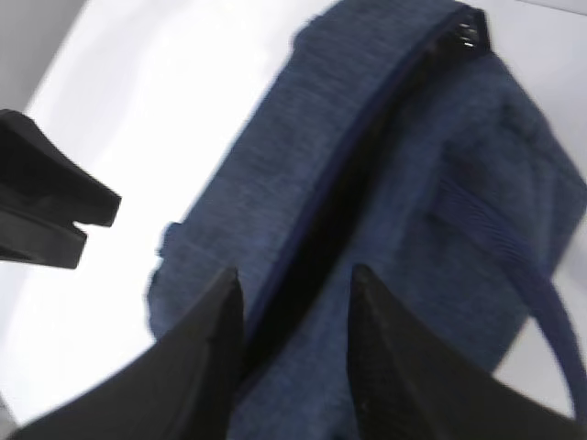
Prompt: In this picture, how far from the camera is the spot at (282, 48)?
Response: ~44.3cm

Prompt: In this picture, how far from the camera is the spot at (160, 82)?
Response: ~51.7cm

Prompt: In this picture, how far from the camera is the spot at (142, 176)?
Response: ~49.5cm

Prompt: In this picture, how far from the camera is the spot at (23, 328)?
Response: ~54.1cm

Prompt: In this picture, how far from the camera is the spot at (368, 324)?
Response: ~9.1cm

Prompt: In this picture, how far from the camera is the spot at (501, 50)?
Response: ~34.1cm

